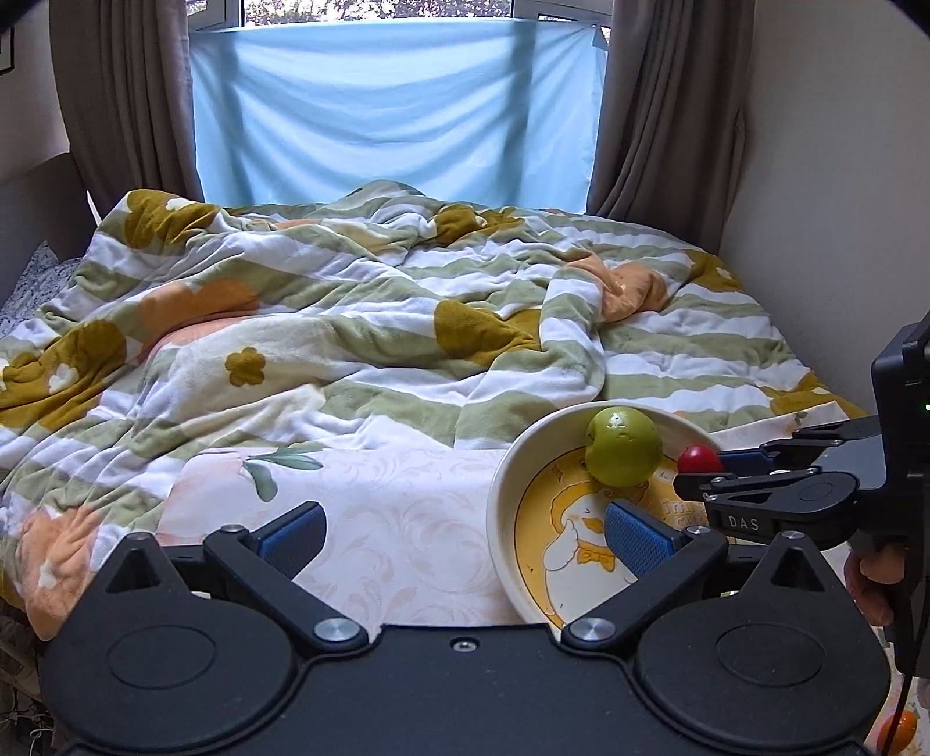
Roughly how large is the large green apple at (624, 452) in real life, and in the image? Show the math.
Physical span ≈ 5.2 cm
Edges: (624, 407), (624, 487)
Apparent span = 487 - 407 = 80 px
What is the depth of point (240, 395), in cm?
56.5
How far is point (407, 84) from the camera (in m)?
1.016
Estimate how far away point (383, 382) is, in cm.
61.3
